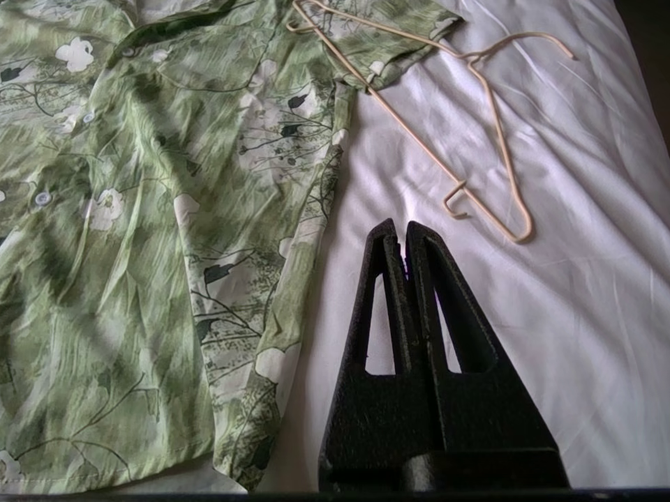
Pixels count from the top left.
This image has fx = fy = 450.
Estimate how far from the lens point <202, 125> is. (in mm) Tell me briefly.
Point <202, 125> lies at roughly 442 millimeters from the camera.
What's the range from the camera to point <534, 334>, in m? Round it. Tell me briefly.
The camera is separated from point <534, 334> by 0.30 meters.
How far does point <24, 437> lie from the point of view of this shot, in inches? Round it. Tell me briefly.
Point <24, 437> is at a depth of 12 inches.
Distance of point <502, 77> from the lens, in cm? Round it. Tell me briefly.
The depth of point <502, 77> is 45 centimeters.
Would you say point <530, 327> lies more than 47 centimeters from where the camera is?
no
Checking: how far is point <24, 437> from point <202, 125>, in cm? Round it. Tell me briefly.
A string stretched from point <24, 437> to point <202, 125> would measure 29 centimeters.
